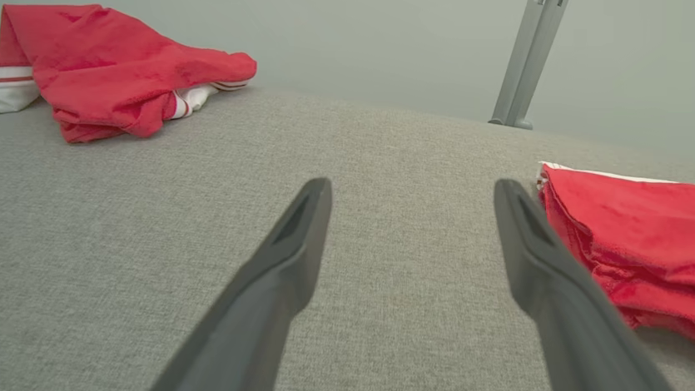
[request] I need to know which is nearer the camera, the point at column 490, row 368 or the point at column 408, row 55.
A: the point at column 408, row 55
B: the point at column 490, row 368
[reply] B
[request] For my depth test, please say which of the point at column 298, row 248 and the point at column 430, row 168 is the farther object.
A: the point at column 298, row 248
B: the point at column 430, row 168
[reply] B
[request] For this image, determine the depth of the point at column 574, row 269.
A: 7.3 cm
B: 4.3 cm
C: 12.4 cm
D: 2.5 cm
[reply] A
[request] Where along the depth axis is the point at column 449, row 143, counting from the camera?
A: 23.6 cm
B: 39.1 cm
[reply] B
[request] depth of the point at column 121, row 112
A: 17.1 cm
B: 33.2 cm
[reply] B
[request] distance the point at column 408, row 55 and the point at column 121, row 112
A: 52.8 cm
B: 107.5 cm
[reply] A
[request] Could you tell me how far apart the point at column 490, row 368 and the point at column 298, row 248 really are?
A: 16.8 cm
B: 1.7 cm
C: 3.6 cm
D: 7.8 cm
[reply] A
